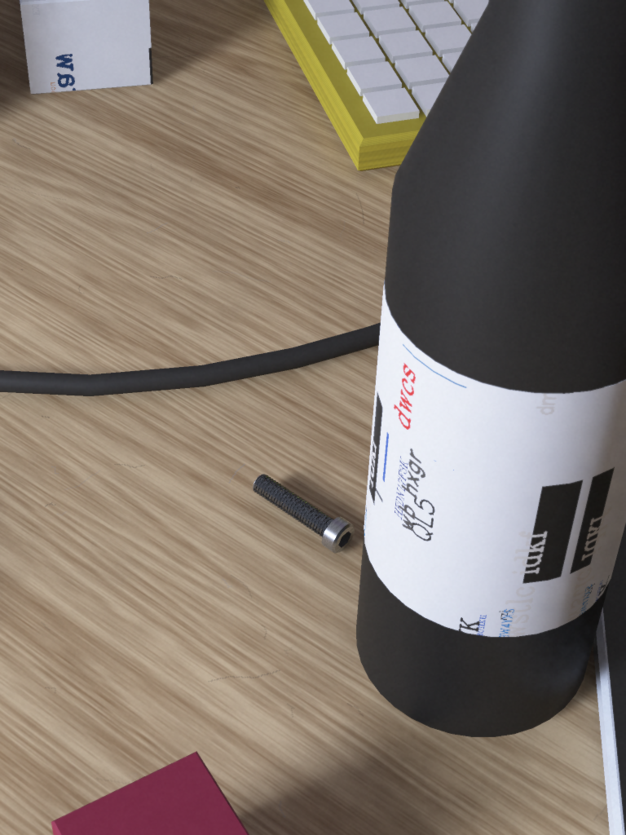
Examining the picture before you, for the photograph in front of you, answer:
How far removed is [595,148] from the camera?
9.90 inches

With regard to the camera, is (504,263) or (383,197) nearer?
(504,263)

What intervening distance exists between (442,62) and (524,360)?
0.31 meters

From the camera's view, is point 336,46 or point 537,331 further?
point 336,46

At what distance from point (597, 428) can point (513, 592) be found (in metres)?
0.05

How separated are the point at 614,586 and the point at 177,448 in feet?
0.43

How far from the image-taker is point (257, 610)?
38.5cm

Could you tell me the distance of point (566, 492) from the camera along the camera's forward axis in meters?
0.30

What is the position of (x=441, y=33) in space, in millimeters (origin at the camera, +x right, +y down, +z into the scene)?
(50, -148, 568)

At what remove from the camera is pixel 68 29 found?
21.37 inches

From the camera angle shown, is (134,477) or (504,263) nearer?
(504,263)

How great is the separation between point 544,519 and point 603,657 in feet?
0.26

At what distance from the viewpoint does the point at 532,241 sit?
0.849 feet

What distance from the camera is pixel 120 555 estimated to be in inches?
15.61

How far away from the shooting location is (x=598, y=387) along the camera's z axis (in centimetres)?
28.0

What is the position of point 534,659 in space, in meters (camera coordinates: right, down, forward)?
(0.051, 0.056, 0.339)

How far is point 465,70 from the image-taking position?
0.26 m
